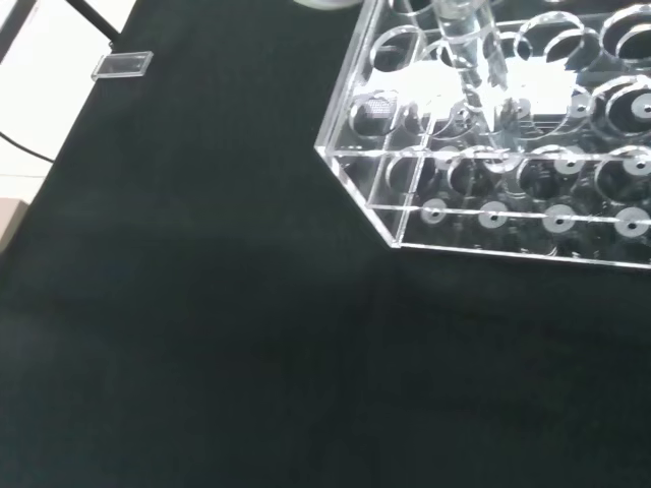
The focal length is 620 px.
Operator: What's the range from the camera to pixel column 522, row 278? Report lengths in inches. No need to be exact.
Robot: 9 in
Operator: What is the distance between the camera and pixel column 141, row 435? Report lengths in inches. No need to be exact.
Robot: 11 in
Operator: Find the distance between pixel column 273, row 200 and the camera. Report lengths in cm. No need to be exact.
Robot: 30 cm
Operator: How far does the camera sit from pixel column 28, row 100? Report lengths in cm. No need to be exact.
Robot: 182 cm
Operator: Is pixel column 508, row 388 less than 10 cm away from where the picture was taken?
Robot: no
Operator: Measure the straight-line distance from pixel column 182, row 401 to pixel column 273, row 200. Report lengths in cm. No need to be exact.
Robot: 10 cm
